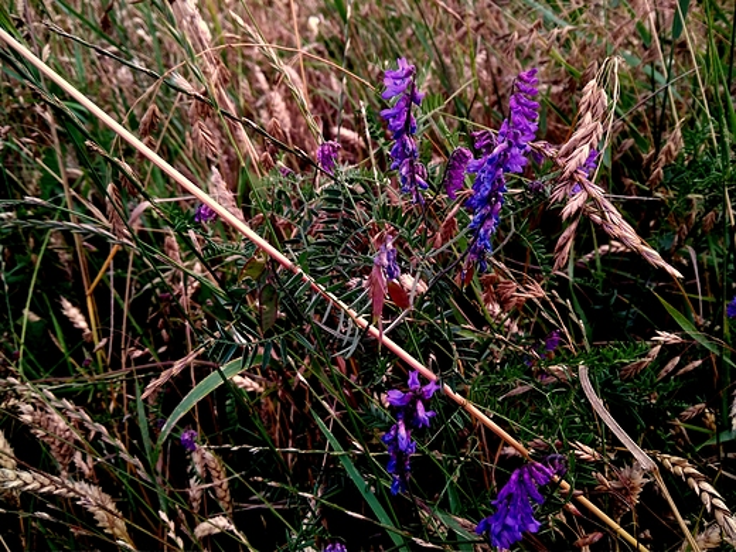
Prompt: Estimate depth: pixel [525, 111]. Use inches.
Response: 17.5 in

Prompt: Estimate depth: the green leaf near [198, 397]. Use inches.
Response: 21.2 in

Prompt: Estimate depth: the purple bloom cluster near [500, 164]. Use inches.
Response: 17.4 in

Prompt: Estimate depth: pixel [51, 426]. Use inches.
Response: 22.8 in

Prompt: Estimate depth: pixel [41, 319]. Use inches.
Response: 27.1 in

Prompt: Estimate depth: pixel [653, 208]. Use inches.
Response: 25.6 in

